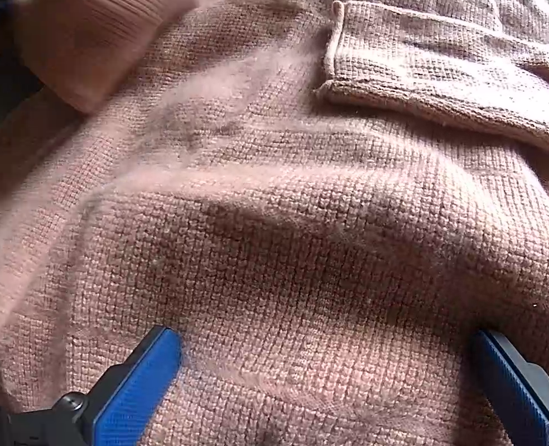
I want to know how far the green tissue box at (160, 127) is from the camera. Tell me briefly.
This photo doesn't show any green tissue box.
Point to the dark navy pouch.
I'd need a view that shows the dark navy pouch, and this one doesn't.
